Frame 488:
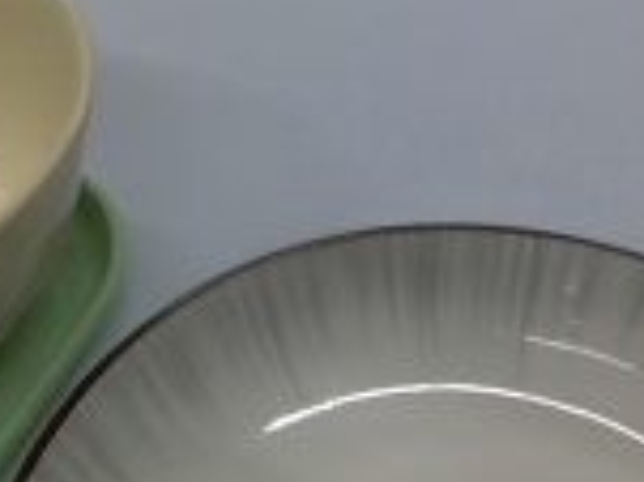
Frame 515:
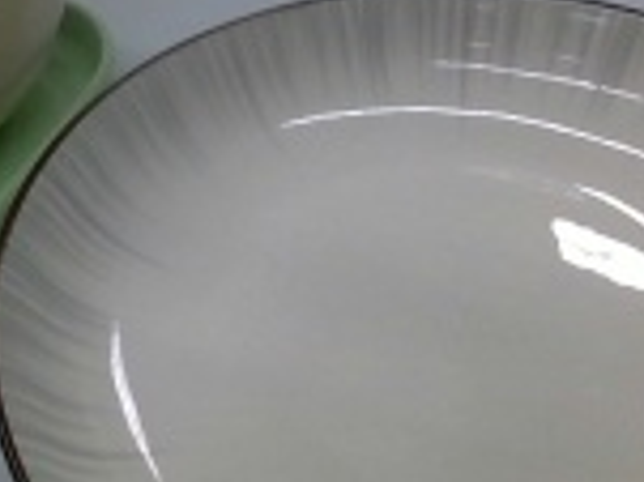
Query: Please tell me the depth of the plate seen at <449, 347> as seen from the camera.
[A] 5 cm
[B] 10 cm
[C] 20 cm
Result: C
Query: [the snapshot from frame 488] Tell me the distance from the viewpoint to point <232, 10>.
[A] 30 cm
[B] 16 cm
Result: A
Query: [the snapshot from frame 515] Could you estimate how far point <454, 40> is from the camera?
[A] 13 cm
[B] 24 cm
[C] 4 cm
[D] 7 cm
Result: B
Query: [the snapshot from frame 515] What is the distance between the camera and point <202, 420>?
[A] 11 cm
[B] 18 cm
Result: B
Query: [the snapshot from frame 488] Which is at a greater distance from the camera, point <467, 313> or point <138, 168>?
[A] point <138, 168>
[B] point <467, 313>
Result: A
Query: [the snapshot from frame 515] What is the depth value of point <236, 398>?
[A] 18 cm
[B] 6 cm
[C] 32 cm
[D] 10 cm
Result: A
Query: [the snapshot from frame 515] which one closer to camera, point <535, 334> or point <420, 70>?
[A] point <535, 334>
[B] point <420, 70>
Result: A
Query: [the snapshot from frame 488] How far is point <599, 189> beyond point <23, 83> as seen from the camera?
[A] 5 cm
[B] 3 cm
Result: A
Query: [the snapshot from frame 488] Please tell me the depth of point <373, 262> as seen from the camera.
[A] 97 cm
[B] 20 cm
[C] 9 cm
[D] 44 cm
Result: B
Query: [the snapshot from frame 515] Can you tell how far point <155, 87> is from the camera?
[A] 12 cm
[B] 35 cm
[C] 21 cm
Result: C
